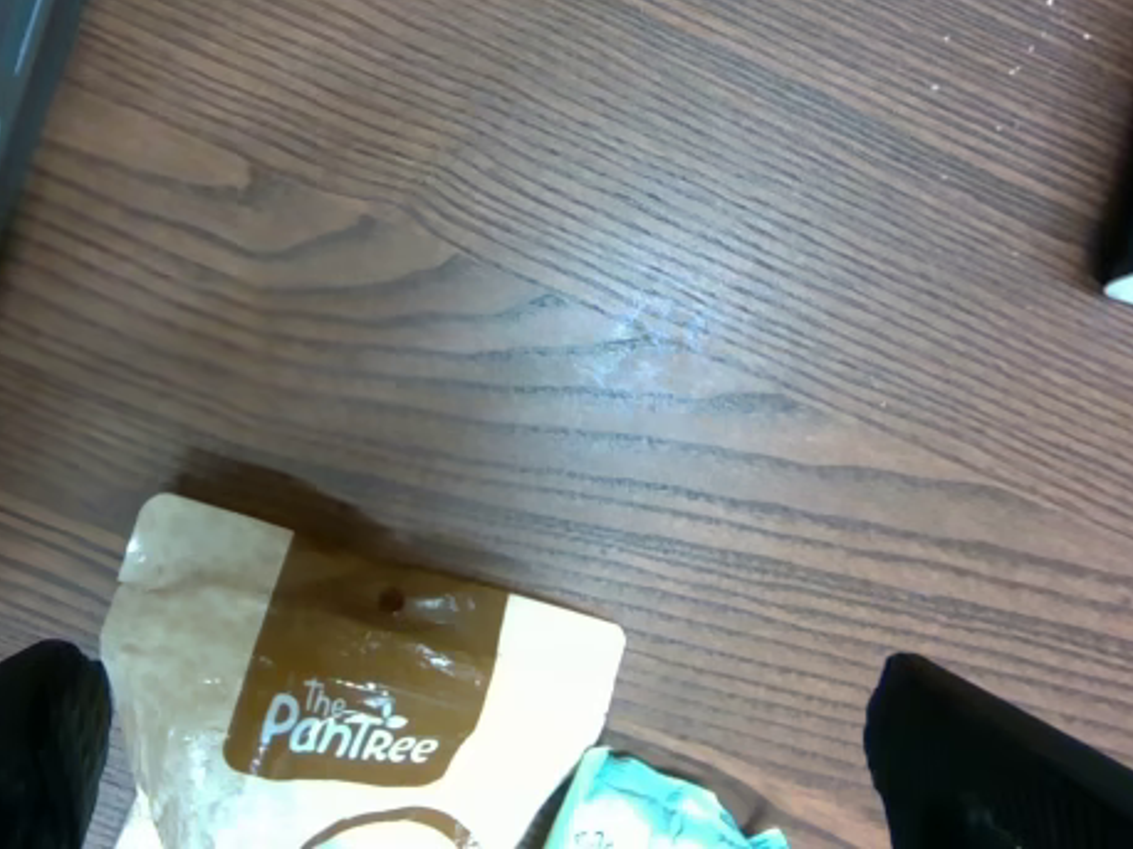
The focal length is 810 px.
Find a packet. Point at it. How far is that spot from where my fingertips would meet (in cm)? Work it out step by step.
Where the fingertips would meet: pixel (469, 689), depth ≈ 9.5 cm
Packet: pixel (362, 699), depth ≈ 22.8 cm
Forward = object depth - fingertip depth = 22.8 - 9.5 = 13.3 cm
Right of the fingertips ≈ -3.2 cm
Down from the fingertips ≈ 5.0 cm
Straight-line distance = √(forward² + right² + down²) = √(13.3² + (-3.2)² + 5.0²) = 14.6 cm
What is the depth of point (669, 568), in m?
0.264
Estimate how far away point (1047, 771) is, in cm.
6.7
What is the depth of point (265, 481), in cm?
25.2
